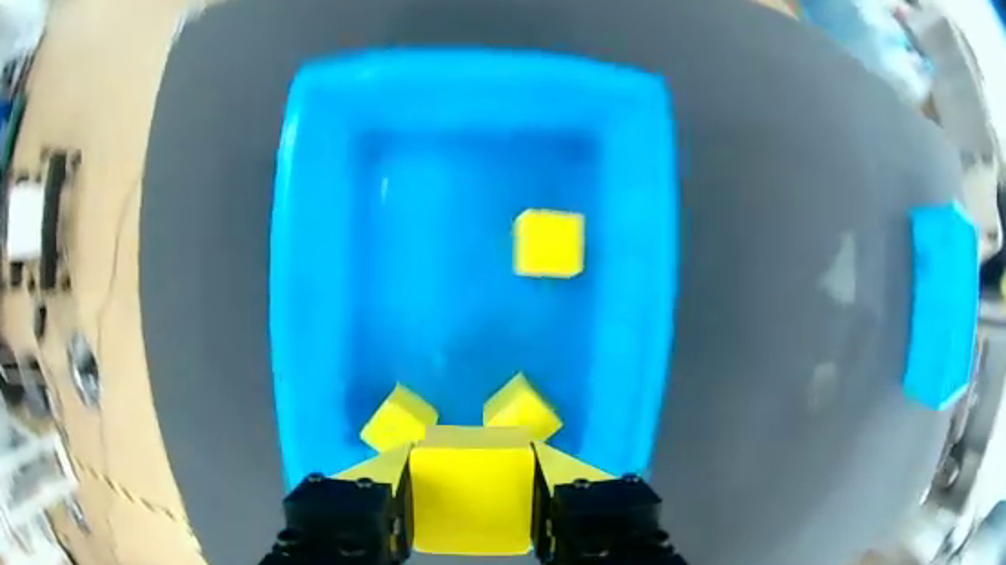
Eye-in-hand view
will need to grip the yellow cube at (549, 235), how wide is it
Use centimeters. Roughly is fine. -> I'd put it at 3 cm.
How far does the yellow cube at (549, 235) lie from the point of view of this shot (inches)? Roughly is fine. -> Maybe 7 in.
